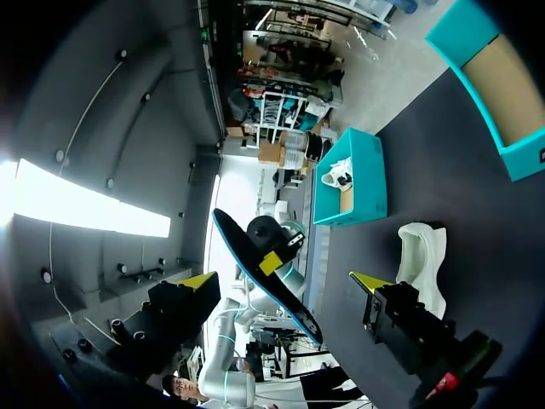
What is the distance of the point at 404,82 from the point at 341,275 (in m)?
1.861

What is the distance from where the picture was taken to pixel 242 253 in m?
0.224

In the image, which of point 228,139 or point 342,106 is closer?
point 342,106

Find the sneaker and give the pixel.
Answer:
(423, 260)

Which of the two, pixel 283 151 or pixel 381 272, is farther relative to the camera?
pixel 283 151

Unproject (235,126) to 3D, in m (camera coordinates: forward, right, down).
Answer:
(4.308, -1.314, -2.234)

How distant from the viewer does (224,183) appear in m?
4.867

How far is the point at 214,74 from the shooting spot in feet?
9.112

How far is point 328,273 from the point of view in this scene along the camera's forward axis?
3.000 feet

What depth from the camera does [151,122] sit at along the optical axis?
2295mm

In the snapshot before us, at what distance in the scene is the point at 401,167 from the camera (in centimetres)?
45.5

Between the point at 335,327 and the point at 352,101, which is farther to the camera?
the point at 352,101

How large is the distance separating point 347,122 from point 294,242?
2741 mm

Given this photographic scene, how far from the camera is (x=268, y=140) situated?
4646 millimetres

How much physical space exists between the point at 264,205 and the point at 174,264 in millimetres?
2936

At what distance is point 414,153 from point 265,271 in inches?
19.46

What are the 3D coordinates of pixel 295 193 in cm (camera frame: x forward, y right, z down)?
(207.7, 13.3, -18.6)

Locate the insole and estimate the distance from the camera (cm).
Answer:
[256,265], 24.0 cm

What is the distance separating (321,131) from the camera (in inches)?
106.80
